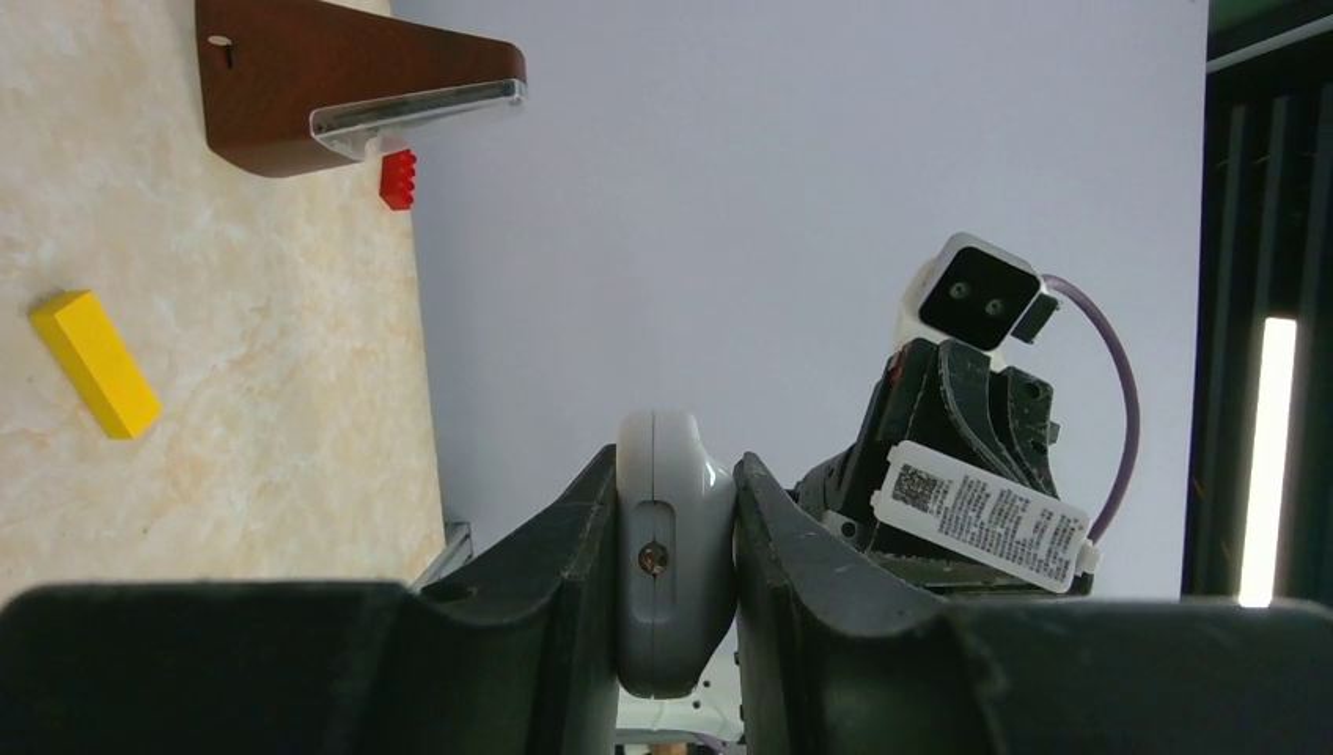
How long is the yellow block seen at x=71, y=321 from one end to the other? In mm, please. A rough figure will do. Answer in a sentence. Based on the photo, the length of the yellow block seen at x=71, y=321 is estimated at 76 mm.
Tell me the distance between the camera and the brown metronome seen at x=330, y=79. In mm, please. A rough figure will do. Answer in a sentence. Seen from the camera, the brown metronome seen at x=330, y=79 lies at a depth of 438 mm.
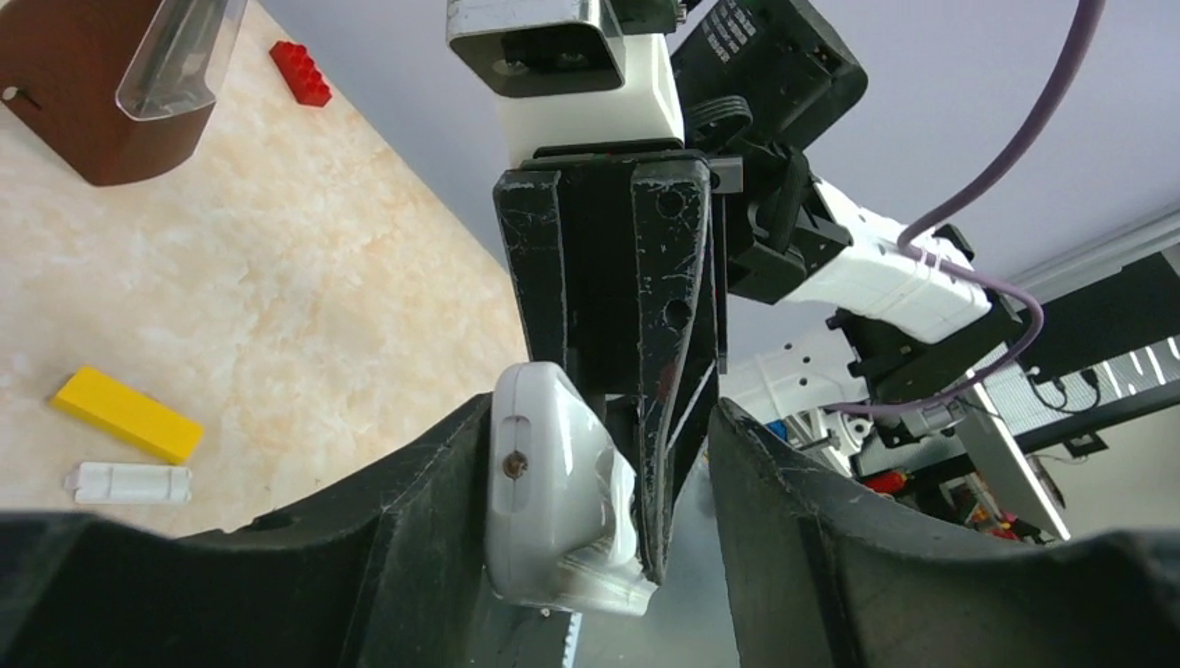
Tell me the distance between the camera and the brown metronome seen at x=112, y=63. In mm, please. A rough figure will do. Answer in a sentence. Seen from the camera, the brown metronome seen at x=112, y=63 lies at a depth of 373 mm.
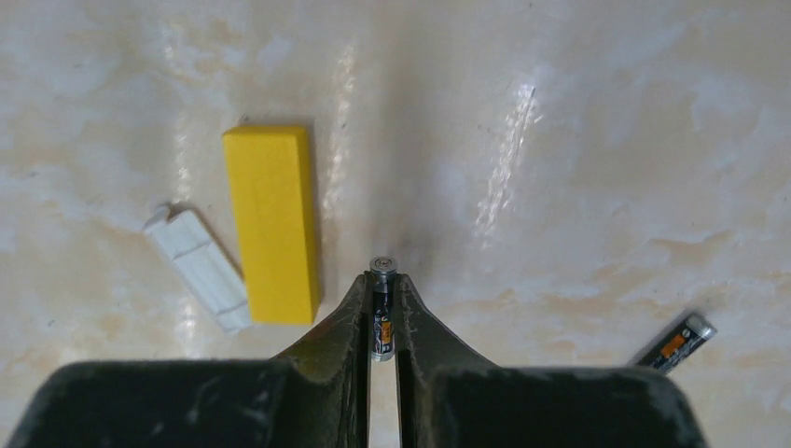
Tell me the distance between the camera and the yellow block seen at x=268, y=153. In mm, please. A rough figure will do. Answer in a sentence. Seen from the camera, the yellow block seen at x=268, y=153 lies at a depth of 130 mm.
